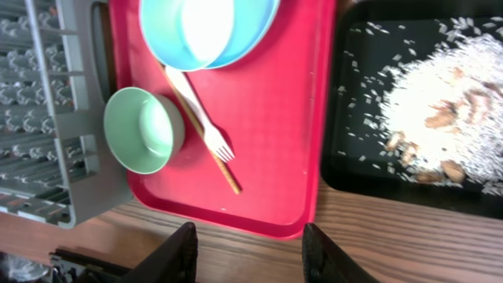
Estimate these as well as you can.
(1) The white plastic fork, relative to the gripper: left side or right side?
Solution: left
(2) How far to the left or right of where the gripper is pointing is the black tray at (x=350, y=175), in inches?
Solution: 4.6 inches to the right
(3) If the gripper moves 4 inches in the direction it points, is it still short of the black tray, or not?
Solution: yes
(4) Please estimate how far the white plastic fork lies ahead of the gripper tips along its pointing axis. (Unit: inches)
Solution: 9.6 inches
